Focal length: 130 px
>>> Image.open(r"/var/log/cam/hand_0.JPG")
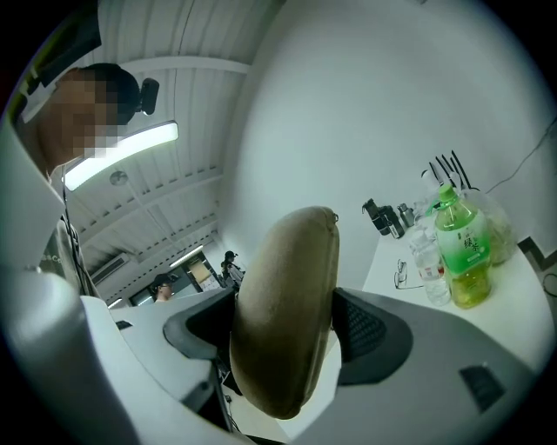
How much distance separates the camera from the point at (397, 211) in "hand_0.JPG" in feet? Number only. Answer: 2.0
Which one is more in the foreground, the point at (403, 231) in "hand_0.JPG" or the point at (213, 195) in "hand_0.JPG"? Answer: point at (403, 231) in "hand_0.JPG"
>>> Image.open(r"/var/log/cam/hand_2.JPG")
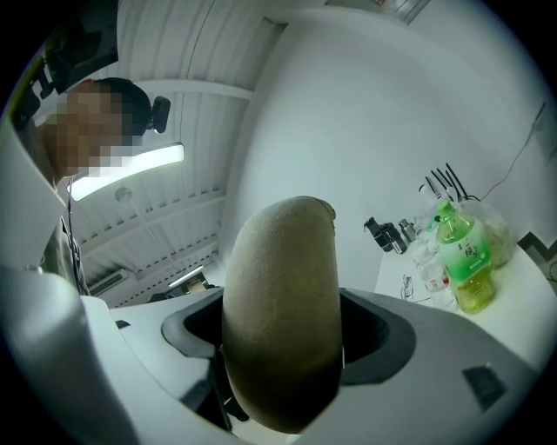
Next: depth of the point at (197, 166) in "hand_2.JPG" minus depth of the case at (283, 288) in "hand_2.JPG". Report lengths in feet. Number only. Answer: 5.1
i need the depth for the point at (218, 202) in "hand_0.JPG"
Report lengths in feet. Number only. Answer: 10.2
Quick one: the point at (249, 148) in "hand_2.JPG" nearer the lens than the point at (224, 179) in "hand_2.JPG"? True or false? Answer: True
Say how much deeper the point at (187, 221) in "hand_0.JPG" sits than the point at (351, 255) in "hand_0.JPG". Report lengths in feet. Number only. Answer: 5.7
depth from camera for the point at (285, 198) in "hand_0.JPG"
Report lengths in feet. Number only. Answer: 4.8
